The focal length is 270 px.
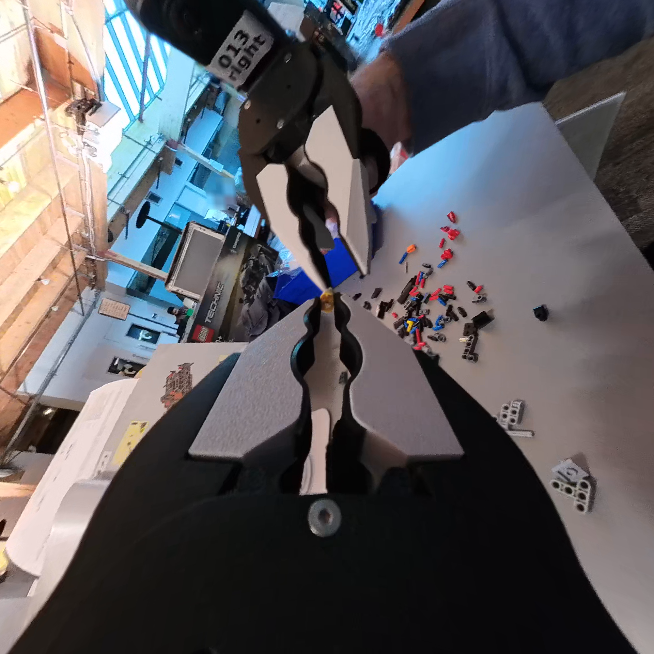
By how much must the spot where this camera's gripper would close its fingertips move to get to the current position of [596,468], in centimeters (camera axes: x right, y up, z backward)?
(20.3, -12.2, -5.5)

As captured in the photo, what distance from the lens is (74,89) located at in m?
3.536

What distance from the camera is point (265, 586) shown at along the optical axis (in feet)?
0.136

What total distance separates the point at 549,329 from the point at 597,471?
0.403 ft

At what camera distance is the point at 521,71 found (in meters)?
0.212

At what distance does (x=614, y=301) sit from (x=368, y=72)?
0.276 meters

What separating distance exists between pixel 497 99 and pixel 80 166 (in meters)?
6.261

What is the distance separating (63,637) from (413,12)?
5.582 ft

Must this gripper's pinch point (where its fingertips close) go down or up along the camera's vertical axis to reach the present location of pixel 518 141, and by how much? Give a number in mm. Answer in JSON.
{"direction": "up", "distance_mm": 241}

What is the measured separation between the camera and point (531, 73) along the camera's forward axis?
21.3 cm

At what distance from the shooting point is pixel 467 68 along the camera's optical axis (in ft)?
0.677

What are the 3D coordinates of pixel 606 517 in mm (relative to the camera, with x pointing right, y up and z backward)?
(198, -135, -194)

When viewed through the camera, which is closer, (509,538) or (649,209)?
(509,538)

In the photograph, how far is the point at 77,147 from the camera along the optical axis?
148.43 inches

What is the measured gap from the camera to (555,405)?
241 millimetres

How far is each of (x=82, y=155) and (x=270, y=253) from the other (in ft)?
17.770

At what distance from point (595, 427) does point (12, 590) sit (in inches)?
323.70

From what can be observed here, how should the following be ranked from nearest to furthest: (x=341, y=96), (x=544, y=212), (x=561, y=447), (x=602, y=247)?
1. (x=341, y=96)
2. (x=561, y=447)
3. (x=602, y=247)
4. (x=544, y=212)

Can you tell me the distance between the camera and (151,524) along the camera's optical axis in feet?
0.169

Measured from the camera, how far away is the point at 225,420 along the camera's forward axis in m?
0.071

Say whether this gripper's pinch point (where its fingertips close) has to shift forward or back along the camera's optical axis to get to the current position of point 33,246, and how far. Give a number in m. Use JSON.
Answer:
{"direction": "forward", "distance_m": 4.575}

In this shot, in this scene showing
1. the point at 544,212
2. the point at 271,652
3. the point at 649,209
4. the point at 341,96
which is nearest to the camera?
the point at 271,652

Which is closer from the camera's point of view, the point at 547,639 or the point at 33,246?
the point at 547,639

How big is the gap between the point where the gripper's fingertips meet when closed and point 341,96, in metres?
0.119

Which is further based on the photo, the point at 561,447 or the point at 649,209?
the point at 649,209

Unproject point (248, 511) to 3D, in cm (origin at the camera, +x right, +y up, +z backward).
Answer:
(-1.4, -3.4, -5.0)

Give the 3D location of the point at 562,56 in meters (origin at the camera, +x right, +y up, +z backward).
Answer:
(0.177, 0.203, -0.206)
